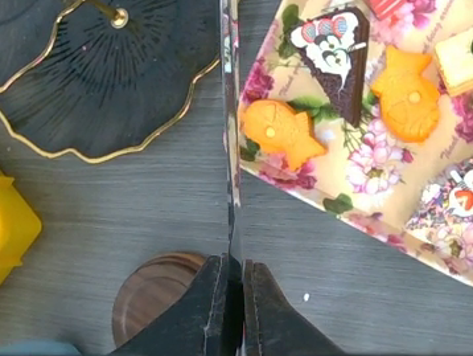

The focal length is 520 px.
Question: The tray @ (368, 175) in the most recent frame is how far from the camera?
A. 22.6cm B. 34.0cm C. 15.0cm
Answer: B.

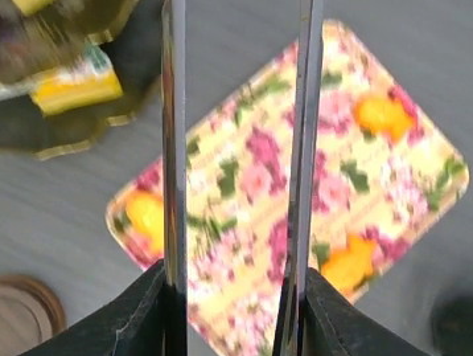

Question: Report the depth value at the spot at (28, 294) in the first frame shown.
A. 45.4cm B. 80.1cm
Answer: A.

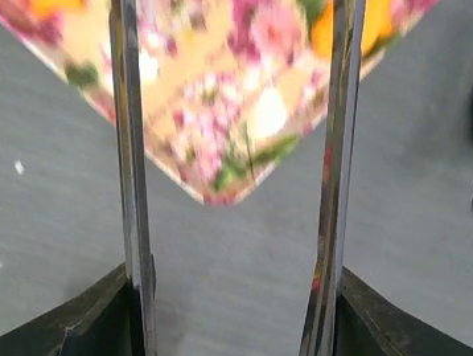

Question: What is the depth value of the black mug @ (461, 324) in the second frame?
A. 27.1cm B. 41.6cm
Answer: B.

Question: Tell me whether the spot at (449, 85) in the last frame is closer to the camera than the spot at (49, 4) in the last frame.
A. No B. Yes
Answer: A.

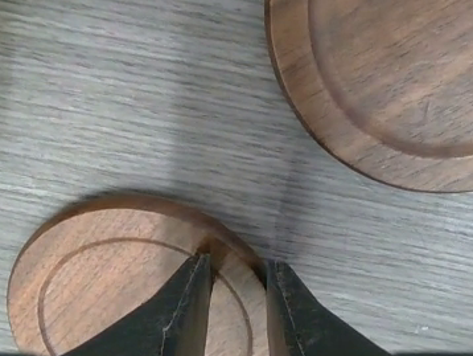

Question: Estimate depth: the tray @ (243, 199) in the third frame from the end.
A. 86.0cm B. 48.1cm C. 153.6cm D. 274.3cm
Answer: B.

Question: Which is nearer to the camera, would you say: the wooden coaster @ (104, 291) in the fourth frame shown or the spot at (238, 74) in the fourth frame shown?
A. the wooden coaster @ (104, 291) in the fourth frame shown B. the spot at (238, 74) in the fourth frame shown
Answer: B.

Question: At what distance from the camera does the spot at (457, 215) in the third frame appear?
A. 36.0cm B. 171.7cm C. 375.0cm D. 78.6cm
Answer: A.

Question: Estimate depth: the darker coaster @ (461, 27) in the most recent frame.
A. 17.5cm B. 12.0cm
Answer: B.

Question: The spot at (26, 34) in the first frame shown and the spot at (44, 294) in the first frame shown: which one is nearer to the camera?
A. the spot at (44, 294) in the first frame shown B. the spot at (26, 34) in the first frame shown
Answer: B.

